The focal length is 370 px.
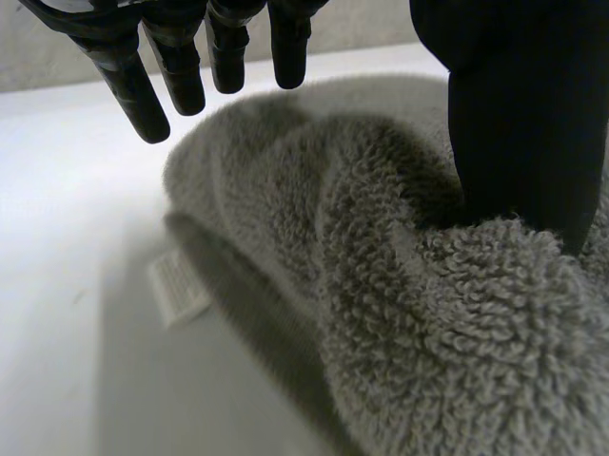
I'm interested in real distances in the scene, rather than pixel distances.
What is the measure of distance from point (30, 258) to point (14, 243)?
0.025 meters

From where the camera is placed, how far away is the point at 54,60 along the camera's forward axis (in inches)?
20.90

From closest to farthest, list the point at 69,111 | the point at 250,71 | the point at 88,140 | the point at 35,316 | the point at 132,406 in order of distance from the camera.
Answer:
the point at 132,406 < the point at 35,316 < the point at 88,140 < the point at 69,111 < the point at 250,71

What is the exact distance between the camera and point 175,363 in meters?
0.140

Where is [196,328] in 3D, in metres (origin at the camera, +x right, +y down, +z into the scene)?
(-0.045, 0.040, 0.153)

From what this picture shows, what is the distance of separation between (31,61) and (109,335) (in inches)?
21.92

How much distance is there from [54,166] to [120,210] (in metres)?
0.120

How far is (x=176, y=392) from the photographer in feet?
0.429

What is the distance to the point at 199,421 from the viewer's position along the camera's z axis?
123mm

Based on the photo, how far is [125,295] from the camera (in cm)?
17.0

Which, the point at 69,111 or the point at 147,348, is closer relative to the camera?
the point at 147,348

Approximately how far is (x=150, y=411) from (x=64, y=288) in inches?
3.47

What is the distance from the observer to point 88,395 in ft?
0.428

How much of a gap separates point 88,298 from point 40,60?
526 millimetres

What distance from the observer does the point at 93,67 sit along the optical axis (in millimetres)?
554

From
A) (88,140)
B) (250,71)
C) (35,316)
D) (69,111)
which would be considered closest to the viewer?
(35,316)

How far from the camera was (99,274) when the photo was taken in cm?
18.4

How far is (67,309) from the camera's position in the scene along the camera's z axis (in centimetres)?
16.5

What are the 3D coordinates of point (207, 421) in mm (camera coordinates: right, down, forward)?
(-32, 63, 123)

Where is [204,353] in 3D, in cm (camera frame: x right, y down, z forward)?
(-3.9, 4.7, 14.3)

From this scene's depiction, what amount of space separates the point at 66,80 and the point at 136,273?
0.517 metres

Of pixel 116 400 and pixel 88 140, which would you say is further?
pixel 88 140

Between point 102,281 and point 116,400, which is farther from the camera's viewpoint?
point 102,281
